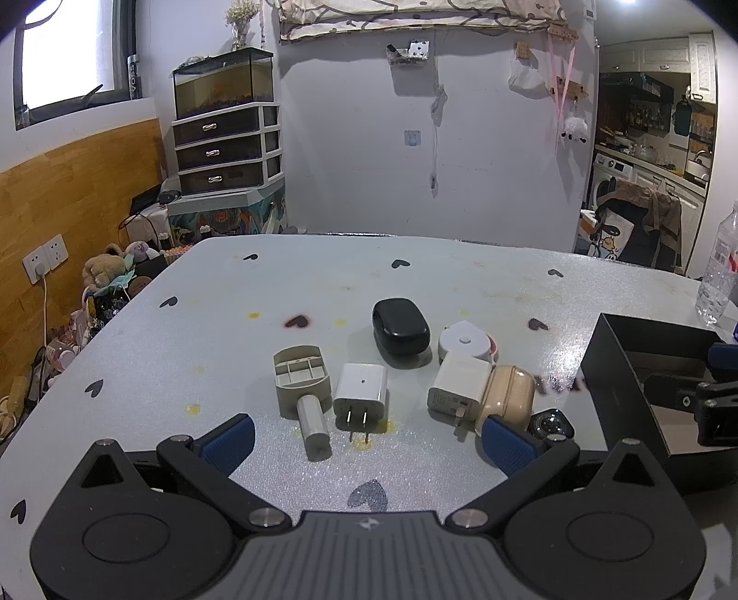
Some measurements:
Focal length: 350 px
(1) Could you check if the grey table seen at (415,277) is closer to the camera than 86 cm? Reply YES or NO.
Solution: YES
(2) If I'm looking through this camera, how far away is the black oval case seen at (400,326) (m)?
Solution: About 0.336 m
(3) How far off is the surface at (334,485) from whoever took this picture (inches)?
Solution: About 9.2 in
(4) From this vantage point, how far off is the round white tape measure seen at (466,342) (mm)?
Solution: About 322 mm
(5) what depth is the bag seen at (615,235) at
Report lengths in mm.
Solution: About 1026 mm
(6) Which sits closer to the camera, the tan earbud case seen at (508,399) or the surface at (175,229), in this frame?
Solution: The tan earbud case seen at (508,399)
